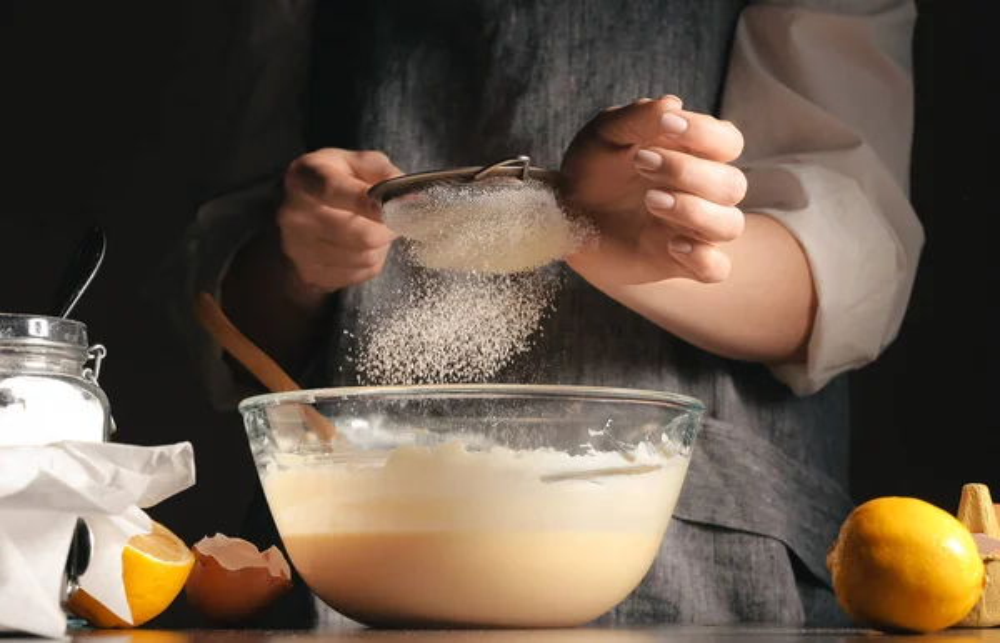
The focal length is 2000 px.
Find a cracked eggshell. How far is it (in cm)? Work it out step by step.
Position in the image: (235, 578)
Edge pixels: (187, 582), (290, 573)
Apparent size = sqrt((290 - 187)^2 + (582 - 573)^2) = 103 px
Actual size ≈ 5.4 cm
Depth = focal length * actual size / apparent size = 2000 * 5.4 / 103 = 104.9 cm
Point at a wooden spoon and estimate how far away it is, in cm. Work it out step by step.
Position in the image: (255, 358)
Edge pixels: (195, 302), (335, 437)
Apparent size = sqrt((335 - 195)^2 + (437 - 302)^2) = 194 px
Actual size ≈ 11.8 cm
Depth = focal length * actual size / apparent size = 2000 * 11.8 / 194 = 121.6 cm
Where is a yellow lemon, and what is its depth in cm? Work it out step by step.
Position in the image: (905, 567)
Edge pixels: (830, 548), (984, 585)
Apparent size = sqrt((984 - 830)^2 + (585 - 548)^2) = 158 px
Actual size ≈ 7.5 cm
Depth = focal length * actual size / apparent size = 2000 * 7.5 / 158 = 94.9 cm
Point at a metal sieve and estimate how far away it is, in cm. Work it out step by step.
Position in the image: (464, 177)
Edge pixels: (369, 189), (557, 172)
Apparent size = sqrt((557 - 369)^2 + (189 - 172)^2) = 189 px
Actual size ≈ 11.3 cm
Depth = focal length * actual size / apparent size = 2000 * 11.3 / 189 = 119.6 cm
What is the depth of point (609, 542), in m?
0.965
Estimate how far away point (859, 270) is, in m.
1.426
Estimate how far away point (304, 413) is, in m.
0.982
